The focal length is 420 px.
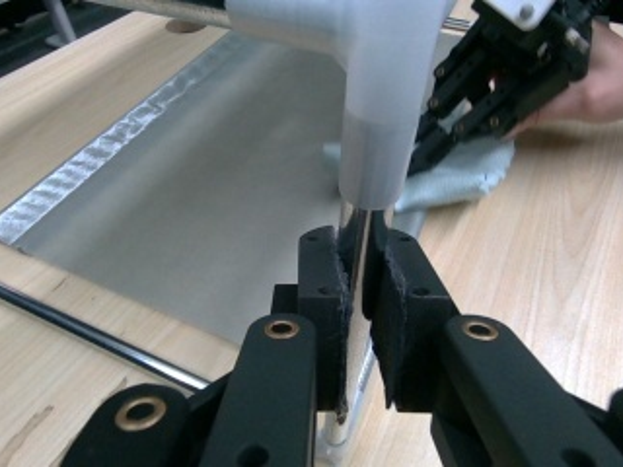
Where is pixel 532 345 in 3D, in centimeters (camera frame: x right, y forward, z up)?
(12.3, 23.3, -6.2)

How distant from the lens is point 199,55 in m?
0.446

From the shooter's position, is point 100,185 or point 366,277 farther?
point 100,185

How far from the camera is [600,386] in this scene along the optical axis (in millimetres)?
217

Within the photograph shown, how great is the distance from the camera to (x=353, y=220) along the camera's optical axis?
0.285 feet

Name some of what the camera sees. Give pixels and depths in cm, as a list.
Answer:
- upright chrome post (353, 242): 9.0 cm
- white plastic joint (372, 100): 6.7 cm

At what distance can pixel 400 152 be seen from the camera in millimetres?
74

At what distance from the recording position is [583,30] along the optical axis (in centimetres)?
22.6

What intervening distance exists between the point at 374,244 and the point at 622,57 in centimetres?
28.1

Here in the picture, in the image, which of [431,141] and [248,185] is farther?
[248,185]

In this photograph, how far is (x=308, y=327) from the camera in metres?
0.073

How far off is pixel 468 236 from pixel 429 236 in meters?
0.026

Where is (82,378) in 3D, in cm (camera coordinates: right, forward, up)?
(-12.1, 22.5, -7.7)

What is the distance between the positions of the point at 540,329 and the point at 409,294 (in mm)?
202

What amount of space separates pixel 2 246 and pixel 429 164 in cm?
29.4

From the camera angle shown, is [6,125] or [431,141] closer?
[431,141]

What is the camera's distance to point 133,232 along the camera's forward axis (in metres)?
0.290

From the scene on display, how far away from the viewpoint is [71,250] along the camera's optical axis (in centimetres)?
28.1
